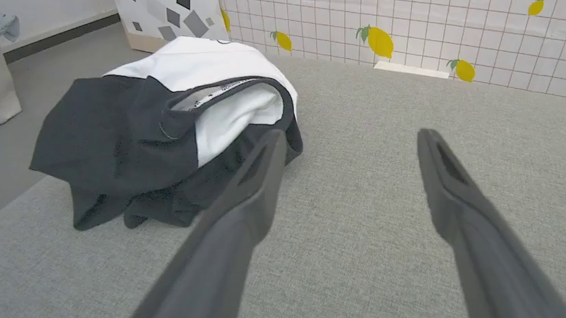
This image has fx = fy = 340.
The camera's distance to point [117, 226] comes out to two hundred eighty-five millimetres.
The estimated depth of point [60, 163] from the camera is two hundred sixty-seven millimetres.
The extra depth of point [363, 110] over point [295, 305] is one hundred fifty-four millimetres.
The straight-line distance between the garment near [175, 123] and point [109, 202] is ninety-five millimetres.
The distance of point [60, 163] from point [252, 112] is about one hundred forty-one millimetres.
Between point [109, 202] and the garment near [175, 123], the greater distance from the camera belongs to point [109, 202].
The distance from the camera to point [134, 151] is two hundred fifty-one millimetres.
Point [252, 112] lies at roughly two hundred eighty-four millimetres from the camera.
